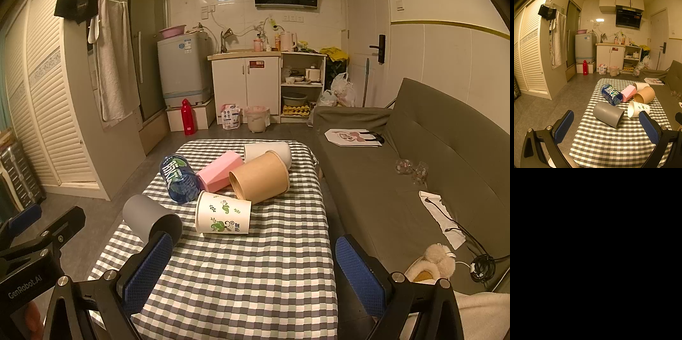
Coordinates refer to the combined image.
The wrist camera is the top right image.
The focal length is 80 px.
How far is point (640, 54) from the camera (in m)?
1.941
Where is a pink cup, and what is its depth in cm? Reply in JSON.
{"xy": [628, 93], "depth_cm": 38.6}
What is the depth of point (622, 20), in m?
1.634
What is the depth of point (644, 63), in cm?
196.0
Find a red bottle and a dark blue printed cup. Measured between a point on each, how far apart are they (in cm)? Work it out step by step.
Red bottle: at (585, 67), depth ≈ 191.4 cm
Dark blue printed cup: at (611, 94), depth ≈ 35.0 cm
Difference across the image ≈ 78.0 cm
Depth difference = 191.4 - 35.0 = 156.4 cm
Total distance = sqrt(difference across the image^2 + depth difference^2) = sqrt(78.0^2 + 156.4^2) = 174.8 cm
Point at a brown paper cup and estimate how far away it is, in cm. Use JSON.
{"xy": [644, 95], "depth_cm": 33.7}
